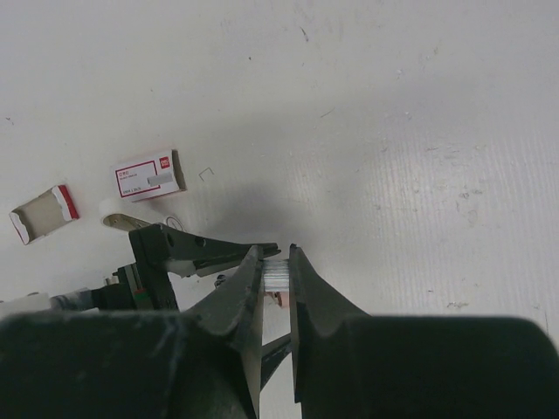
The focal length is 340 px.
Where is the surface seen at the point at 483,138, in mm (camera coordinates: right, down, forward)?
(160, -58, 266)

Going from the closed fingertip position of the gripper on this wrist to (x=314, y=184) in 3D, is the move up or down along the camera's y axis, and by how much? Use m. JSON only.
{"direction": "up", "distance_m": 0.042}

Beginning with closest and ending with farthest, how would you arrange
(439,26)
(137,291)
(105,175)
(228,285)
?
1. (228,285)
2. (137,291)
3. (439,26)
4. (105,175)

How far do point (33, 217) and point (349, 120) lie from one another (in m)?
0.343

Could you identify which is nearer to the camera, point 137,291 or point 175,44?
point 137,291

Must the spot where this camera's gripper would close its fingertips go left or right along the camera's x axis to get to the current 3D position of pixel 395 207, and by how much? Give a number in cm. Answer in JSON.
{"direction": "right", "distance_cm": 9.8}

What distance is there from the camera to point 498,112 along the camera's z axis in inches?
10.28

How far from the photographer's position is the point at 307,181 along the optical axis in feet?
0.980

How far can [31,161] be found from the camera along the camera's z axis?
1.165ft

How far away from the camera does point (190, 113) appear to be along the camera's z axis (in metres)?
0.312

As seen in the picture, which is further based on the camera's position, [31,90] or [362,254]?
[31,90]

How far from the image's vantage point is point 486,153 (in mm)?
267

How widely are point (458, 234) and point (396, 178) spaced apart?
68mm

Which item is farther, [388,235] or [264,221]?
[264,221]

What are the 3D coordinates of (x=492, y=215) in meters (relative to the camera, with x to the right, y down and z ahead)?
(0.170, 0.003, 0.271)

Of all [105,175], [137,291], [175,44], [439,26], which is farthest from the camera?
[105,175]

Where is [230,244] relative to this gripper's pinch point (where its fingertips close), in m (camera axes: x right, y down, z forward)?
(-0.034, 0.005, 0.088)

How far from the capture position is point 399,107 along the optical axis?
0.275m

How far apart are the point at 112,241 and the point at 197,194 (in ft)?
0.358

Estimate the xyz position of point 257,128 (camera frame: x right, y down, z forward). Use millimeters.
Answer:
(-21, -74, 302)

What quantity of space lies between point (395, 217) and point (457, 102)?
4.05 inches

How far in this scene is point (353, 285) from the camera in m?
0.302

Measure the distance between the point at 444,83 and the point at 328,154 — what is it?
105mm

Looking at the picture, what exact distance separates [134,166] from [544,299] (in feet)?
1.216

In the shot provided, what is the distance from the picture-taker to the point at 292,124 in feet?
0.967

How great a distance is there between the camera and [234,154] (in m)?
0.309

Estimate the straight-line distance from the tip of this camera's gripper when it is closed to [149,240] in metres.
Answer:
0.073
